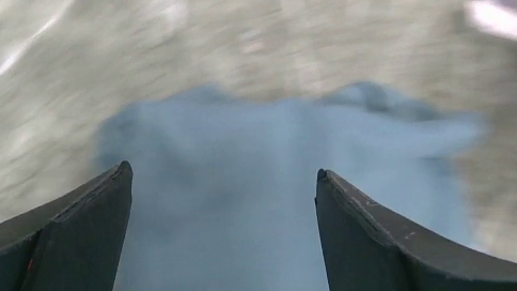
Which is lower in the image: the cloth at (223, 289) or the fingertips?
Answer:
The cloth at (223, 289).
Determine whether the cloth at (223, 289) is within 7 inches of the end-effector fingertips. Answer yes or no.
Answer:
Yes.
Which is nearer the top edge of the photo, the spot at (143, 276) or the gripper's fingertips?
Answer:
The gripper's fingertips.
